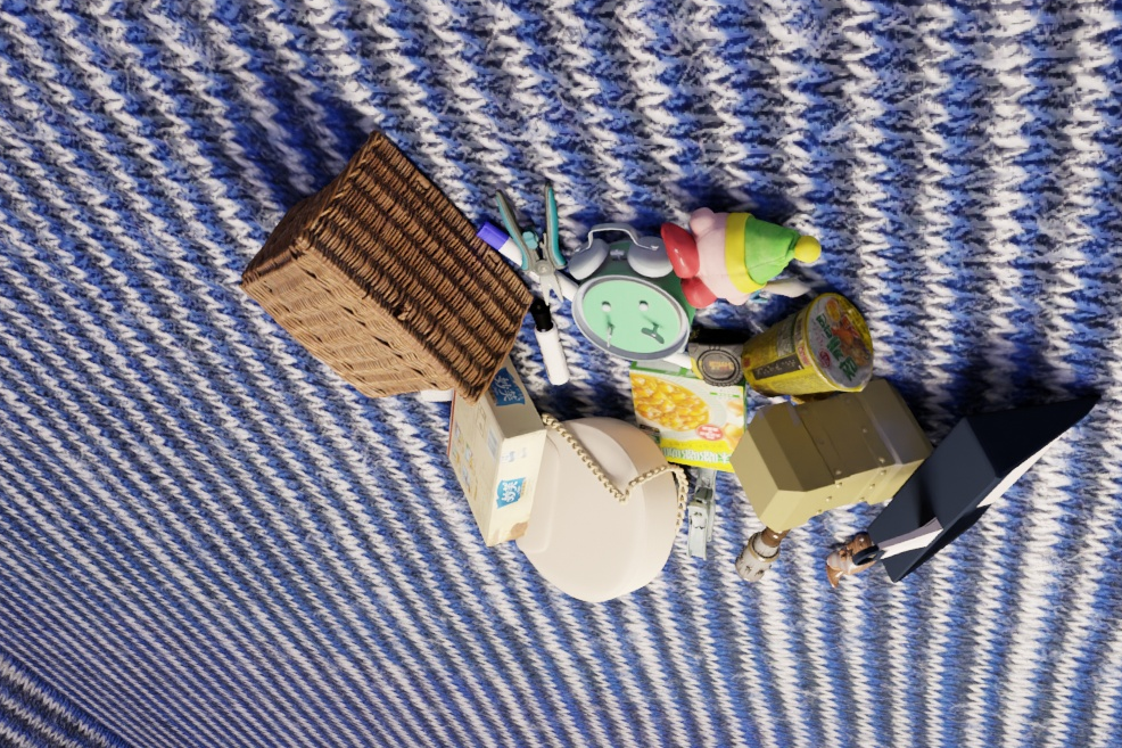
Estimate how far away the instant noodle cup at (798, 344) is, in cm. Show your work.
Opposite edges: (741, 352), (873, 352)
Physical size ≈ 13.3 cm
Size in pixels = 873 − 741 = 132 px
Focal length ≈ 1040 px
Depth = focal length × physical size / size in pixels = 1040 × 13.3 / 132 = 104.8 cm
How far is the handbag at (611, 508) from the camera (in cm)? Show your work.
Opposite edges: (600, 417), (600, 602)
Physical size ≈ 22.0 cm
Size in pixels = 602 − 417 = 185 px
Depth = focal length × physical size / size in pixels = 1040 × 22.0 / 185 = 123.7 cm
